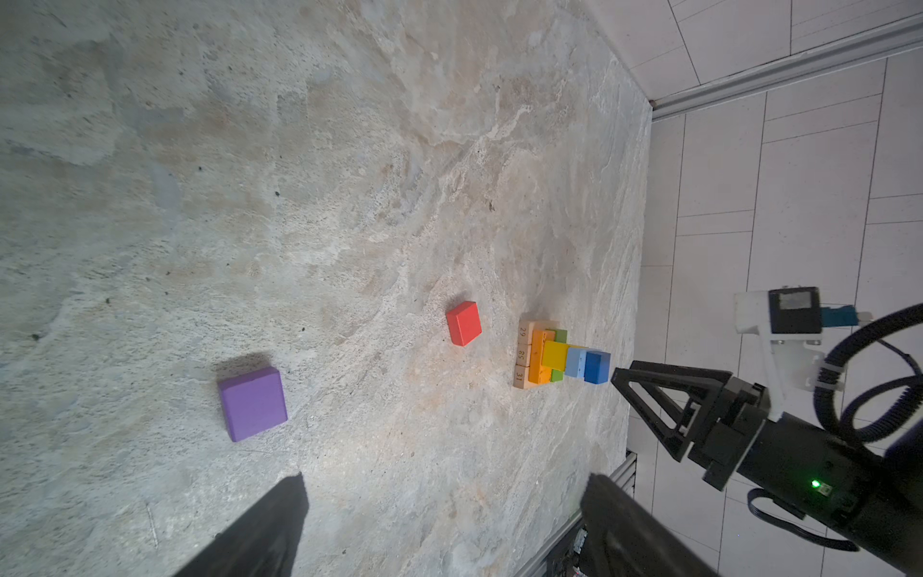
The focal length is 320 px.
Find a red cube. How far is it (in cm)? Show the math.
Pixel: (463, 317)
Edge pixels: (460, 304), (468, 342)
Span in pixels = √((468 - 460)² + (342 - 304)²) = 39 px
True span ≈ 3.5 cm
Distance = focal length · true span / span in pixels = 320 · 3.5 / 39 = 28.7 cm
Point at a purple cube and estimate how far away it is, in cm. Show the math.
Pixel: (251, 393)
Edge pixels: (245, 374), (262, 431)
Span in pixels = √((262 - 245)² + (431 - 374)²) = 59 px
True span ≈ 3.2 cm
Distance = focal length · true span / span in pixels = 320 · 3.2 / 59 = 17.4 cm
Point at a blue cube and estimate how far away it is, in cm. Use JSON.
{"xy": [597, 359], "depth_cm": 34.2}
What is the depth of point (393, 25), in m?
0.242
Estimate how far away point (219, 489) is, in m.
0.186
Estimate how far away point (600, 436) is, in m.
0.605
